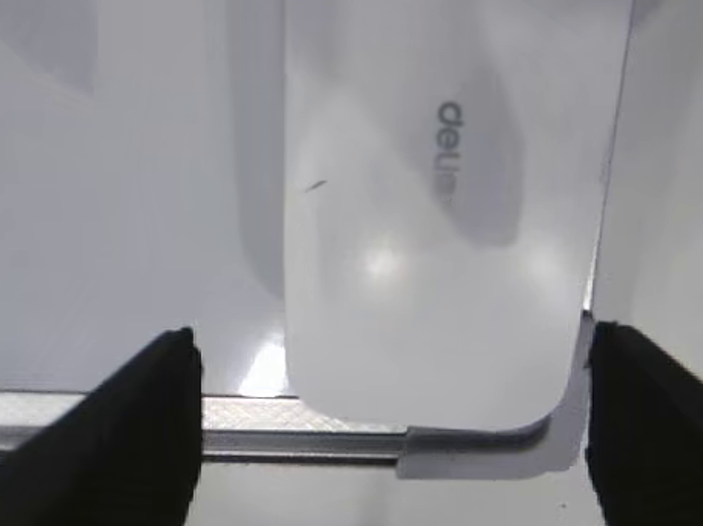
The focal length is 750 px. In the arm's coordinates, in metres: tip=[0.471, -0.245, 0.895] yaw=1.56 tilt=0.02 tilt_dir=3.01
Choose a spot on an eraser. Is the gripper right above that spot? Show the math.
Eraser: at (450, 154)
Spot straight below the gripper: (389, 262)
Offset right in the image: about 0.012 m
Offset up in the image: about 0.023 m
Image right, in the arm's axes = (cos(yaw), sin(yaw)) = (cos(1.56), sin(1.56)) = (0.011, 1.000)
Image up, in the arm's axes = (-sin(yaw), cos(yaw)) = (-1.000, 0.011)
Move = offset right * image right + offset up * image up = 0.012 * (0.011, 1.000) + 0.023 * (-1.000, 0.011) = (-0.023, 0.012) m
New position = tip + move = (0.471, -0.245) + (-0.023, 0.012) = (0.448, -0.233) m
Distance to move = sqrt((-0.023)^2 + 0.012^2) = 0.026 m
Lined up (within 0.02 m)? 0.026 >= 0.02, so no
